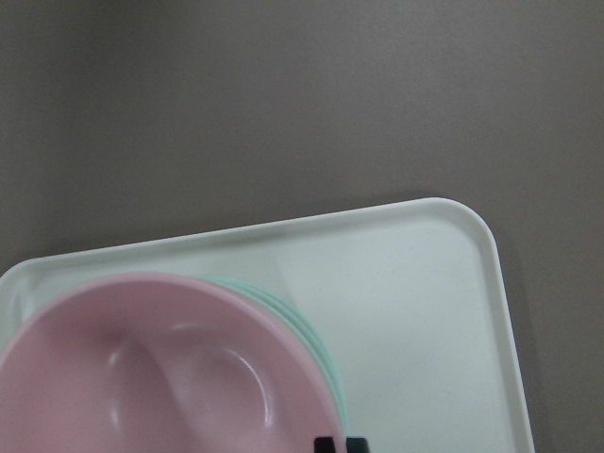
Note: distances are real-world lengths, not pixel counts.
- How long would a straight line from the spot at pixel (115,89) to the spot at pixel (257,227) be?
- ~0.128m
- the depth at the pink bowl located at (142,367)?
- ~0.224m
